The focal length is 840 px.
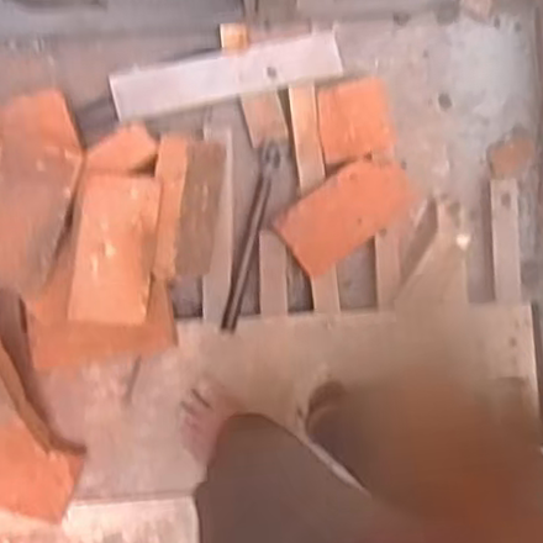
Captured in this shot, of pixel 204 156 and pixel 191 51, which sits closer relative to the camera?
pixel 204 156

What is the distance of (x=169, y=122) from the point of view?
123.0 centimetres

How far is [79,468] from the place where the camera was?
1177 mm

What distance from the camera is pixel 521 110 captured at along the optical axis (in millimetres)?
1243

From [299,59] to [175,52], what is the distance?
0.20 meters

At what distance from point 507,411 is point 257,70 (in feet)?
2.00

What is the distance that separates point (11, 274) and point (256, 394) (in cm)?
37.0

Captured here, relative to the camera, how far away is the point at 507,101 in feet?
4.08

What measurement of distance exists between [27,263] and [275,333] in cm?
35.5

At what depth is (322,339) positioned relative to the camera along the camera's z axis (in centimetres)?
122.9

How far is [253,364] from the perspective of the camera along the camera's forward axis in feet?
3.99

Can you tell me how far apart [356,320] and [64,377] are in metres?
0.41

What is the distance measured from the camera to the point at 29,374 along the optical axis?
117.5cm

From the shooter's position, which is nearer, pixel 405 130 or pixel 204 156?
pixel 204 156

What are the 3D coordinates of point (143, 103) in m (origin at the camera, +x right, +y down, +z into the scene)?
(-0.183, -0.244, 1.224)

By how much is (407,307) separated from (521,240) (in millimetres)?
212

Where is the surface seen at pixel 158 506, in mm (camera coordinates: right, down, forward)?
(-155, 327, 1221)

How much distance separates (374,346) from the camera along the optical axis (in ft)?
4.05

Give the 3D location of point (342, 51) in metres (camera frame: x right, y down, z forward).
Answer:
(0.106, -0.330, 1.242)

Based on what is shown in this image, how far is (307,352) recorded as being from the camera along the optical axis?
4.020ft
